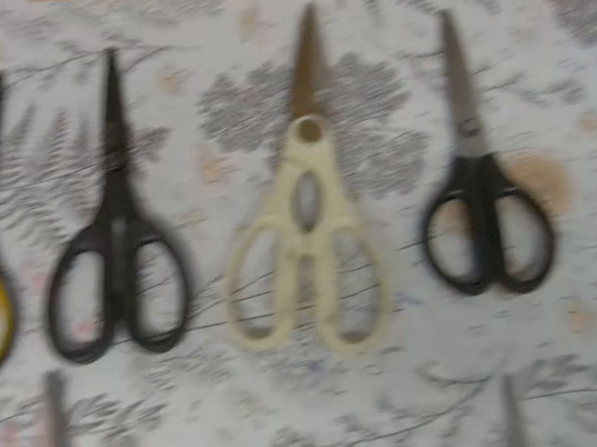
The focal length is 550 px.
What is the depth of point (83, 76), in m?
0.326
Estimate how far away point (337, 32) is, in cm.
33.7
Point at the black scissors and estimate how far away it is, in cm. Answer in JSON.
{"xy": [119, 232], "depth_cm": 28.6}
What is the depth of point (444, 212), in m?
0.296
